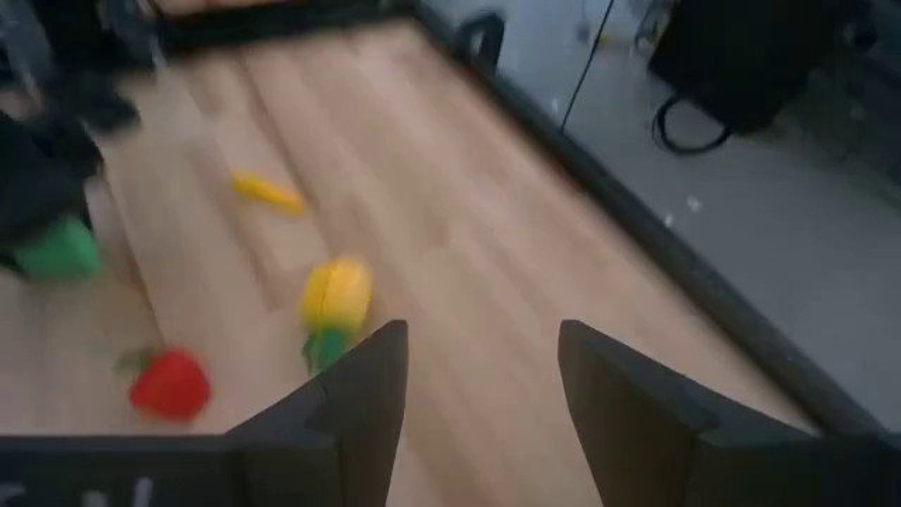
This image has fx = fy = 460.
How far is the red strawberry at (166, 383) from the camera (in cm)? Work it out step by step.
Physical size ≈ 4.0 cm
Edge pixels: (147, 369), (201, 407)
Apparent size = √((201 - 147)² + (407 - 369)²) = 66 px
Depth = focal length · physical size / apparent size = 460 · 4.0 / 66 = 27.9 cm
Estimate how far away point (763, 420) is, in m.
0.062
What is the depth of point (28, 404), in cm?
28.1
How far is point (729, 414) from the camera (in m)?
0.063
